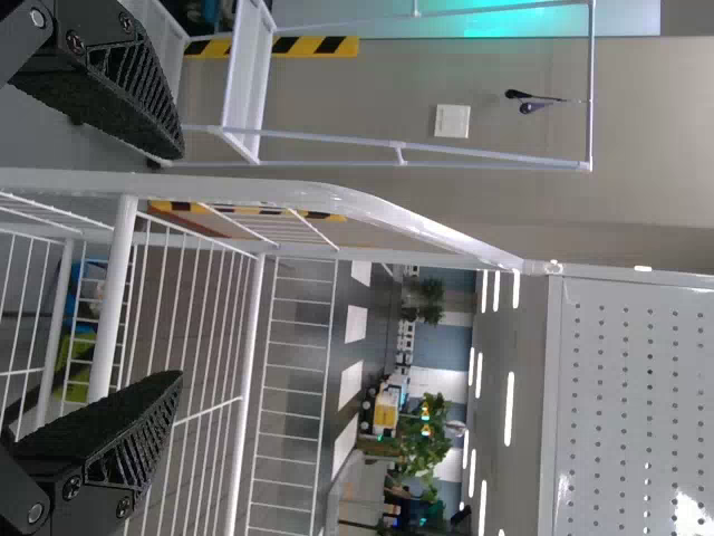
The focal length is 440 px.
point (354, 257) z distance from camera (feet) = 1.7
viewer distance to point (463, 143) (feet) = 5.1
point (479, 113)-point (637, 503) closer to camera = point (637, 503)
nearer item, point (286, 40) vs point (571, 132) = point (571, 132)
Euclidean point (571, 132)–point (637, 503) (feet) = 4.4
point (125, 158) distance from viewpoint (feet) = 5.3
